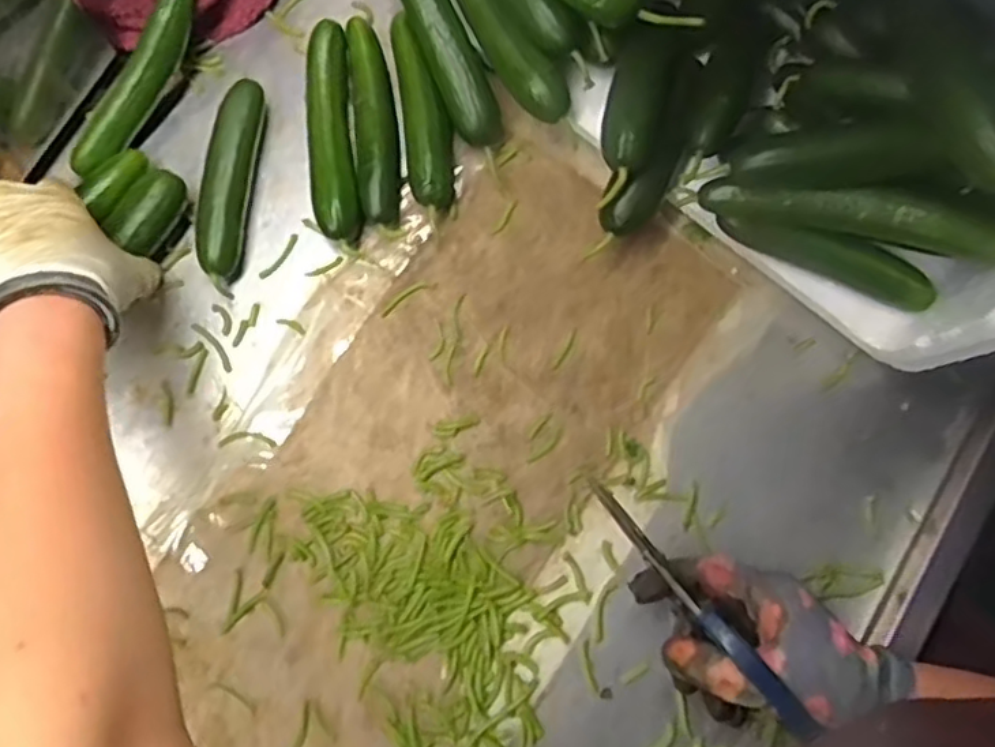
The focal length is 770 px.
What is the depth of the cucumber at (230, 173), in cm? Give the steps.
Endpoints: (251, 79), (216, 287)
Real span: about 13.6 cm
Span in the image = sqrt((251 - 216)^2 + (287 - 79)^2) = 211 px
Distance from the camera = focal length * real span / span in the image = 770 * 13.6 / 211 = 49.6 cm
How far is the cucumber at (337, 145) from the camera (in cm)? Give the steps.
Endpoints: (318, 23), (341, 243)
Real span: about 14.5 cm
Span in the image = sqrt((341 - 318)^2 + (243 - 23)^2) = 221 px
Distance from the camera = focal length * real span / span in the image = 770 * 14.5 / 221 = 50.5 cm
